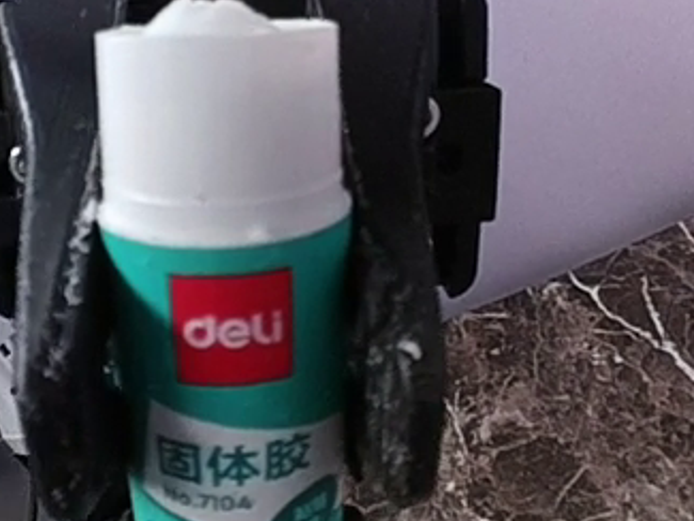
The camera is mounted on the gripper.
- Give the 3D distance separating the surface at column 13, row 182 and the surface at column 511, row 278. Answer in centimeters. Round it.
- approx. 62 cm
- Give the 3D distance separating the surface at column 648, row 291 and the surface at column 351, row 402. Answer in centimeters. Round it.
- approx. 58 cm
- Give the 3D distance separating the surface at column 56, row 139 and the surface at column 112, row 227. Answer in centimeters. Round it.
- approx. 2 cm
